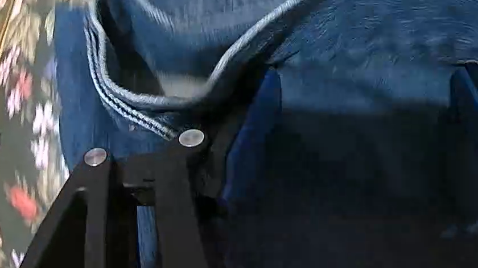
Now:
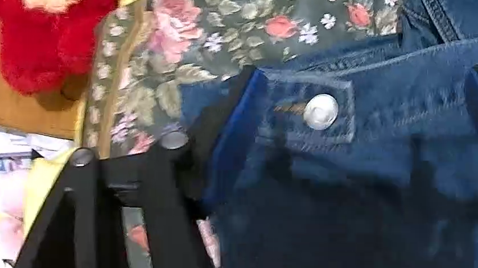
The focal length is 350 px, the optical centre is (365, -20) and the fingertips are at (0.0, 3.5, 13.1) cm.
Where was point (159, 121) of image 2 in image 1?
[40, 56]
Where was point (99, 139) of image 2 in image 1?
out of view
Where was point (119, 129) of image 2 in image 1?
[5, 68]
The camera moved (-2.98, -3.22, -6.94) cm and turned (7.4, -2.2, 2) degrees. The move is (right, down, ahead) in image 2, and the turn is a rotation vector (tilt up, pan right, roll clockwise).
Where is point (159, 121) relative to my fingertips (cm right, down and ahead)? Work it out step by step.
Same point in image 1: (40, 56)
Lens distortion: too large to triangulate
Estimated depth ≈ 19.5 cm
Right of the camera ≈ -14.1 cm
Down from the camera ≈ 9.7 cm
Offset = (right, down, depth) − fingertips = (-14.1, 9.7, 19.5) − (0.0, 3.5, 13.1) = (-14.1, 6.2, 6.4) cm
Between the fingers? no
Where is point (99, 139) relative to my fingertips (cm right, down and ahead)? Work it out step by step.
Same point in image 1: out of view, so can't triangulate
Estimated depth ≈ 17.8 cm
Right of the camera ≈ -19.3 cm
Down from the camera ≈ 11.5 cm
Offset = (right, down, depth) − fingertips = (-19.3, 11.5, 17.8) − (0.0, 3.5, 13.1) = (-19.3, 8.0, 4.7) cm
Between the fingers? no
